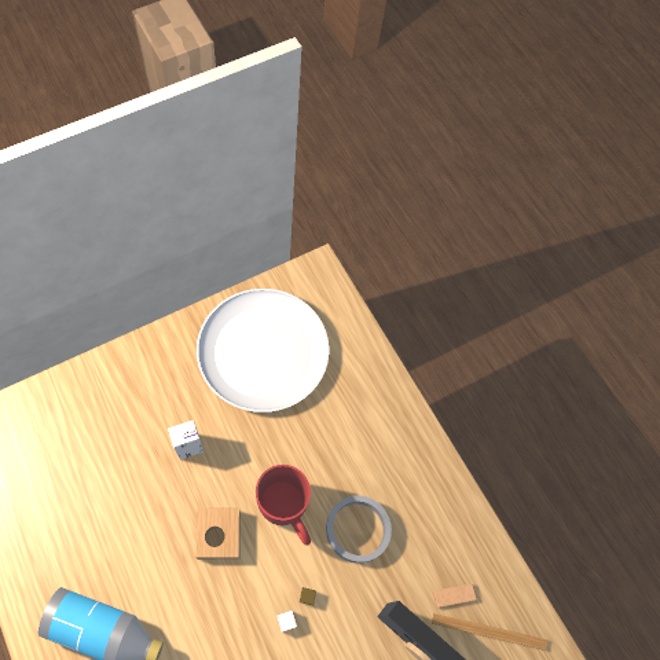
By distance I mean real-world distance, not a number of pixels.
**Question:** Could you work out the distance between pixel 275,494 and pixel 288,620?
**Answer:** 7.0 inches

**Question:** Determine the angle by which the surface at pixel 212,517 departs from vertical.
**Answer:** 90 deg

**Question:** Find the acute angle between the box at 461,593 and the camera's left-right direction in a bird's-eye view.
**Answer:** 12 deg

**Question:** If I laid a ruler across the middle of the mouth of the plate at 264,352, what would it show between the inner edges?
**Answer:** 8.1 inches

